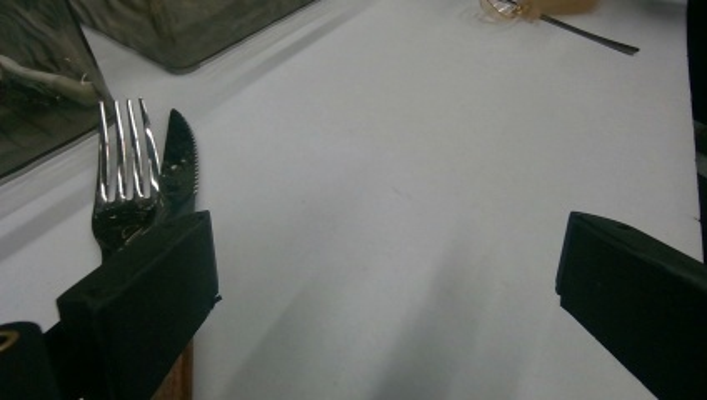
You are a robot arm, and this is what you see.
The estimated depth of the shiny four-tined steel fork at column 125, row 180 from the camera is 149 mm.
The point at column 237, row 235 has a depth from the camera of 143 mm.
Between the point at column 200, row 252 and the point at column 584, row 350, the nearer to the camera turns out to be the point at column 200, row 252.
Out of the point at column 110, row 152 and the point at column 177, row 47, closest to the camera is the point at column 110, row 152.
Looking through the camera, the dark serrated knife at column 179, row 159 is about 158 mm away.
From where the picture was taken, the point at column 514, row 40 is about 269 mm away.
